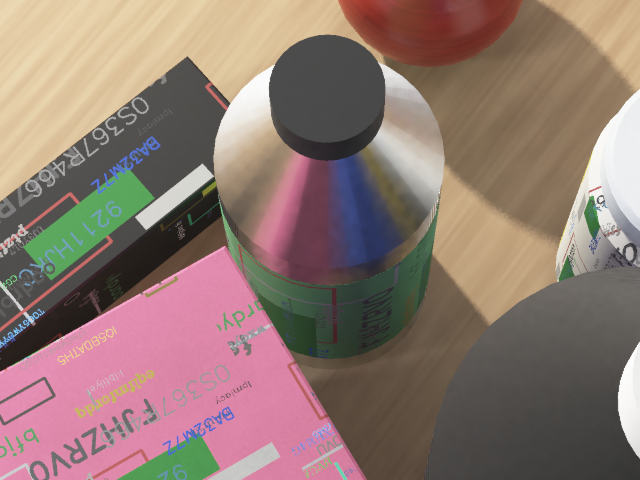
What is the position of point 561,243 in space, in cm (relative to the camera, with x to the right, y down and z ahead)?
(8.0, 0.1, 60.2)

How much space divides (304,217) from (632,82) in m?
0.197

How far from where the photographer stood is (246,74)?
0.645 m

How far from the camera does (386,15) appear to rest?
60.0 centimetres

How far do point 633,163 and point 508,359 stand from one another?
0.171 meters

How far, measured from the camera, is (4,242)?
588 millimetres

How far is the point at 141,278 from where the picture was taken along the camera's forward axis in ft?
2.032

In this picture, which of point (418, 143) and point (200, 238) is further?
point (200, 238)

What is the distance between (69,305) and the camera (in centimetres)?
58.9

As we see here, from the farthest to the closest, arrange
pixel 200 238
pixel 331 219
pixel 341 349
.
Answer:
pixel 200 238
pixel 341 349
pixel 331 219

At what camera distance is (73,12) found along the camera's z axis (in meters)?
0.654

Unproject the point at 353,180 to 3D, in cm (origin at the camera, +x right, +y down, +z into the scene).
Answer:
(0.9, -1.6, 48.2)

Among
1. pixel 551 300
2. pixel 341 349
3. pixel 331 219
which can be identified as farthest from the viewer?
pixel 341 349

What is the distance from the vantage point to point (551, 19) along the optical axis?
2.134 feet

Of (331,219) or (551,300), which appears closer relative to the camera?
(551,300)

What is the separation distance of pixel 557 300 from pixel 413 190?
13.8 cm

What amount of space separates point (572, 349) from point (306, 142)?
0.142 meters

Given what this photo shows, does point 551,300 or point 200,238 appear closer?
point 551,300

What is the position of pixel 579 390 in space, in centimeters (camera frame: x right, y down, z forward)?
(4.7, 2.7, 32.4)

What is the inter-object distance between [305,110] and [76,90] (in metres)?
0.201

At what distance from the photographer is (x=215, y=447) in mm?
435

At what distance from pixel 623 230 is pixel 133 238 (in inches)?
6.43

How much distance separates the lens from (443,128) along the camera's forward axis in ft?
2.093
